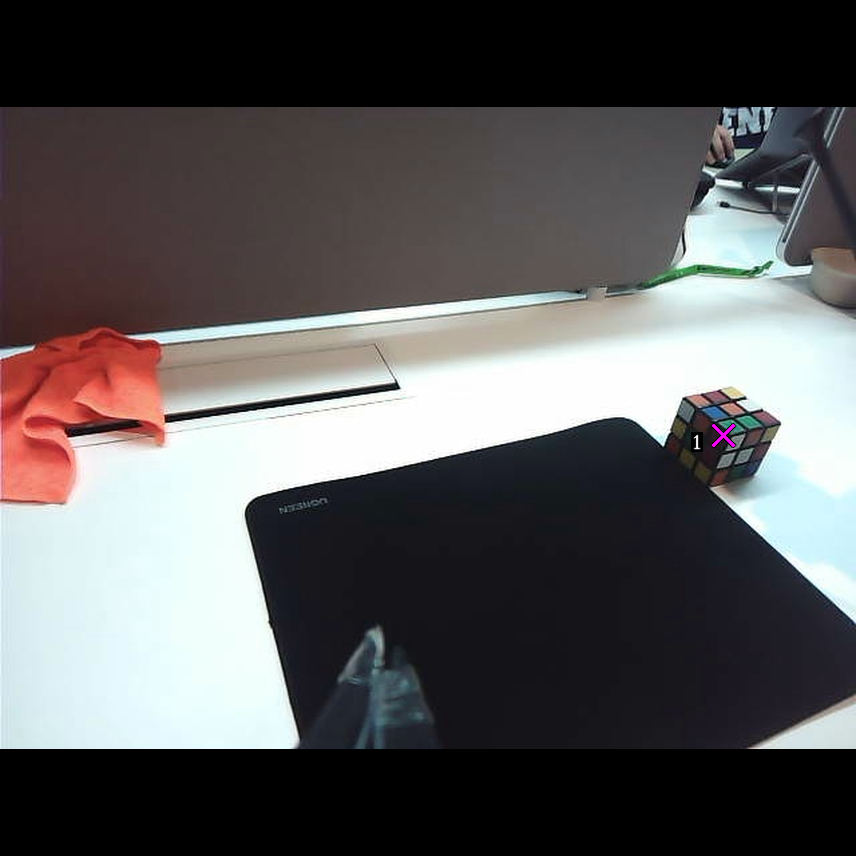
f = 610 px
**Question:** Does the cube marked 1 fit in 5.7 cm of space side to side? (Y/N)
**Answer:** N.

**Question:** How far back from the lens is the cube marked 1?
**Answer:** Roughly 48.8 cm.

